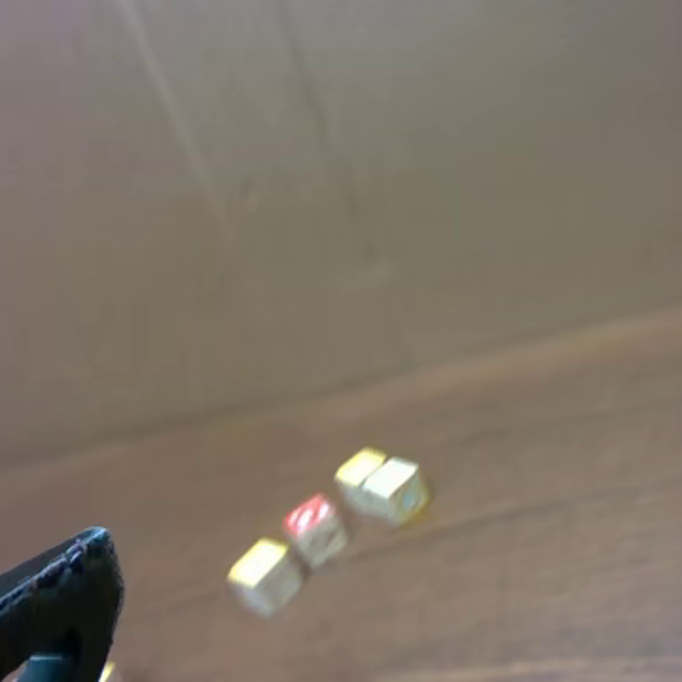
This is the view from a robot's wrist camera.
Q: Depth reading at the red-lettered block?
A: ~413 millimetres
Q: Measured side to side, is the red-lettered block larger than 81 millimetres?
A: no
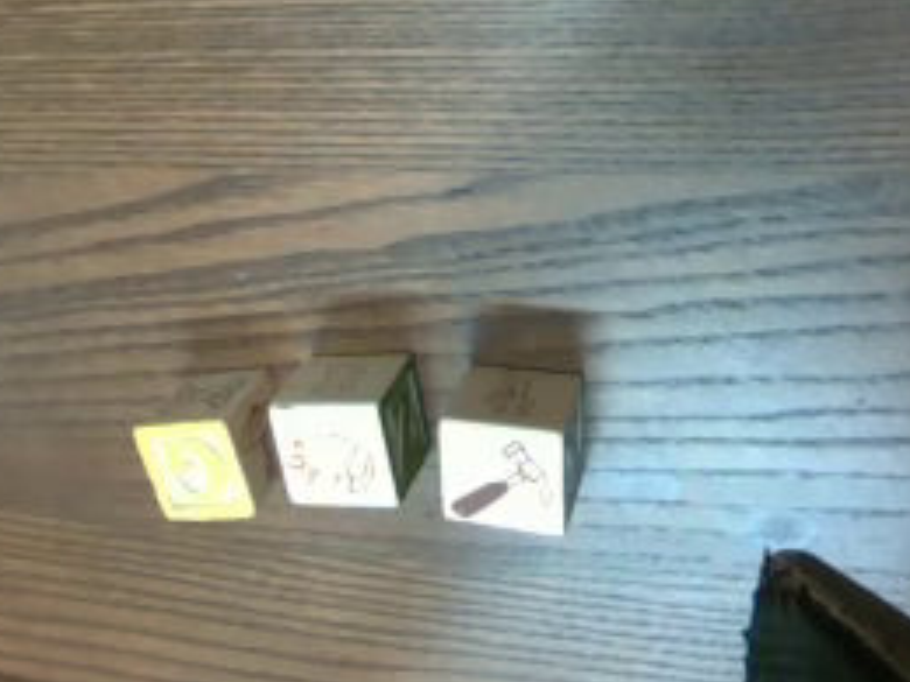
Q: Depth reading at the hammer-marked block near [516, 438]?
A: ~269 millimetres
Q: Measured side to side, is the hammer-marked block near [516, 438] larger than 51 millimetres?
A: no
